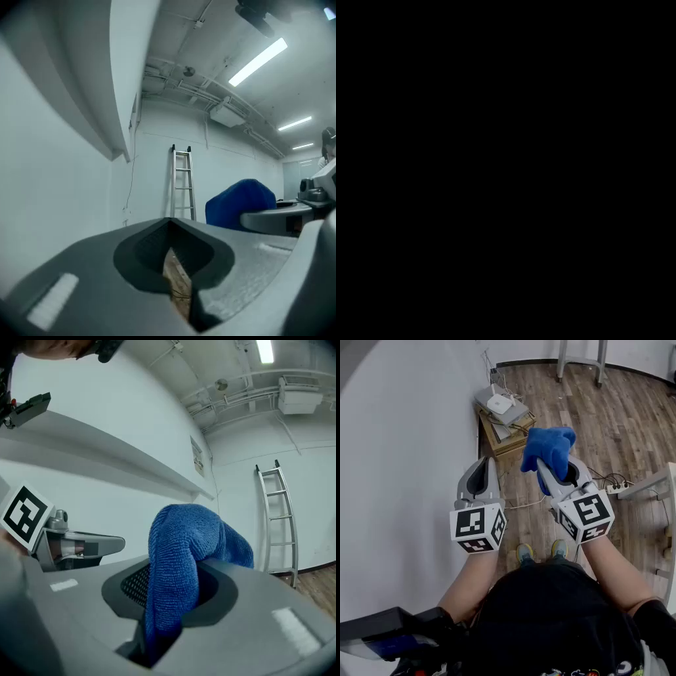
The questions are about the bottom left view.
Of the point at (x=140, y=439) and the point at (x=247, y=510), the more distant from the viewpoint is the point at (x=247, y=510).
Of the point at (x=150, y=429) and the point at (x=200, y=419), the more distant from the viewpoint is the point at (x=200, y=419).
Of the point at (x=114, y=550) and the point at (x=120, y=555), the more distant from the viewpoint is the point at (x=120, y=555).
